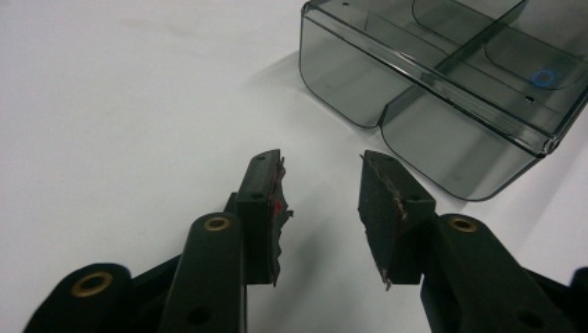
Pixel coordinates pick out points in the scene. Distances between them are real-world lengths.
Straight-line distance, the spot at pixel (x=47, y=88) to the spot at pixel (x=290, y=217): 0.16 m.
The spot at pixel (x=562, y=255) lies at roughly 0.13 m from the camera.
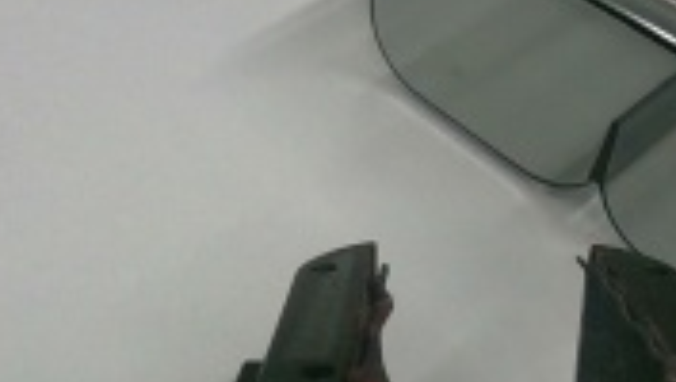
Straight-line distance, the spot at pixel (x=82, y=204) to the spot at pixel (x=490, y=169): 0.08 m.
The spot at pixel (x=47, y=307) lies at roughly 0.15 m from the camera.
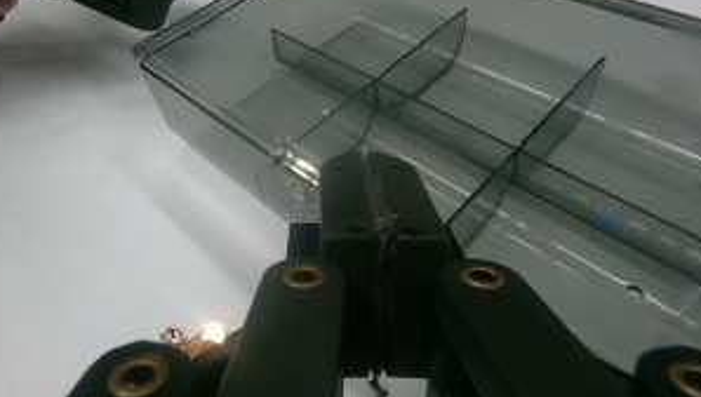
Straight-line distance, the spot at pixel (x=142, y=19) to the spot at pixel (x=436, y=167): 0.15 m.
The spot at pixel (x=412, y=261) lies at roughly 0.08 m from the camera.
